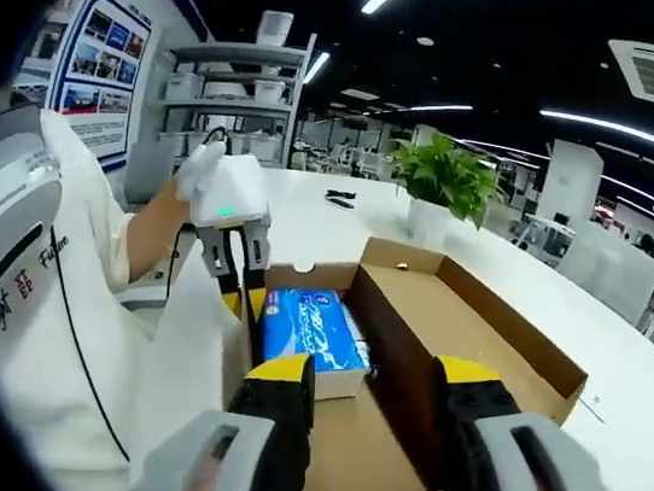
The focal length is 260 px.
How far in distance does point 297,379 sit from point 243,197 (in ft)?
0.525

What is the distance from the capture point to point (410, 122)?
5043 mm

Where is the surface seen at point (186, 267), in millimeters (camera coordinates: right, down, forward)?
(-267, 40, 426)

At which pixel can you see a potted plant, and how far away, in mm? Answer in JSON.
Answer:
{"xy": [447, 185], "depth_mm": 635}

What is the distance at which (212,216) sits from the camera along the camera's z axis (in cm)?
19.6

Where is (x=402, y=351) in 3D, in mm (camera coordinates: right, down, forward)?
(73, 107, 231)

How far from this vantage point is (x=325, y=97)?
5.033 m

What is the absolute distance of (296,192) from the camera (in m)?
1.082

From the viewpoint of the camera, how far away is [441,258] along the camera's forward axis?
392 millimetres

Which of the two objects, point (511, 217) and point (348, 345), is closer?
point (348, 345)

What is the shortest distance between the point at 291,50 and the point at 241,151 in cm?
108.4

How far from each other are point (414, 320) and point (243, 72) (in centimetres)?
384.0

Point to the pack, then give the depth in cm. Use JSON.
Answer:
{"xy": [310, 326], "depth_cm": 26.1}

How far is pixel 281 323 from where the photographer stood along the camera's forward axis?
0.848 ft

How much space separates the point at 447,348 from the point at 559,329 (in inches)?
16.74

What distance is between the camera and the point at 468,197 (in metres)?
0.625

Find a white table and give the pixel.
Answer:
[634, 348]

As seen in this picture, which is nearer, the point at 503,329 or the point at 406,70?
the point at 503,329

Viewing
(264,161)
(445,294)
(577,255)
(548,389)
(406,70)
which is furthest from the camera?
(406,70)

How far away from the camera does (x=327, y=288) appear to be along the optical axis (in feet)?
1.124
